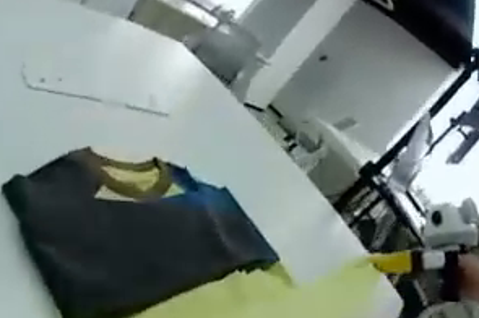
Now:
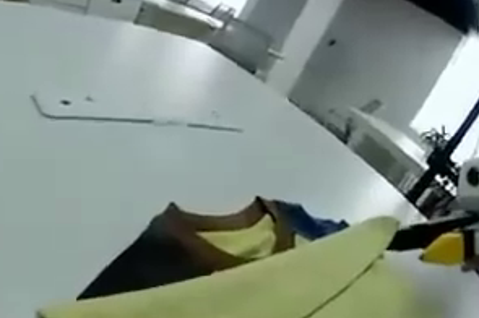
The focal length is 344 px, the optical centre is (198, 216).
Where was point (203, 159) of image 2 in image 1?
[128, 130]
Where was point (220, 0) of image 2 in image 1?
[223, 0]
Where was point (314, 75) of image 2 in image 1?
[299, 87]
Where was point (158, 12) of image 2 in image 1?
[157, 3]
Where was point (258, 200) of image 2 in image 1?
[155, 159]
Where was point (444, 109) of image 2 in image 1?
hidden
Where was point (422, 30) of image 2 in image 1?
[414, 59]
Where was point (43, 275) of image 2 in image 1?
[12, 167]
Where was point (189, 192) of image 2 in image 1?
[108, 146]
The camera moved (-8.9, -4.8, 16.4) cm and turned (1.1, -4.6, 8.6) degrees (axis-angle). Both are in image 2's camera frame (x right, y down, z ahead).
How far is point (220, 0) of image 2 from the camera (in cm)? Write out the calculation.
Same point in image 1: (223, 0)
Lens distortion: too large to triangulate
Depth ≈ 498.5 cm
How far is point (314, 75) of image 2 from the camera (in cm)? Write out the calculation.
Same point in image 1: (299, 87)
Lens distortion: too large to triangulate
Depth ≈ 477.5 cm
